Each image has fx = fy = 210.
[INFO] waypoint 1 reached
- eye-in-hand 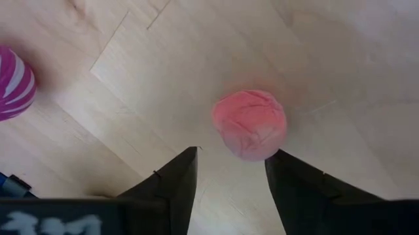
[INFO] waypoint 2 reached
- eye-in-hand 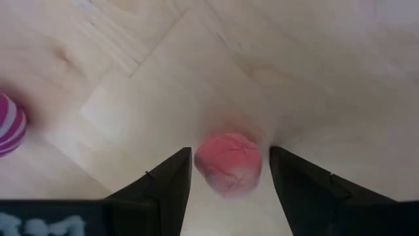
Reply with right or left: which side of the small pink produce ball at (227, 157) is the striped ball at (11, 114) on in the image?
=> left
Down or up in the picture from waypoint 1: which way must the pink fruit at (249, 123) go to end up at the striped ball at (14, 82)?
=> up
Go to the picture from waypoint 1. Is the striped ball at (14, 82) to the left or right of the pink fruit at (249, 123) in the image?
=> left
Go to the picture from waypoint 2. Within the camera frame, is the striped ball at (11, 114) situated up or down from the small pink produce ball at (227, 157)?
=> up
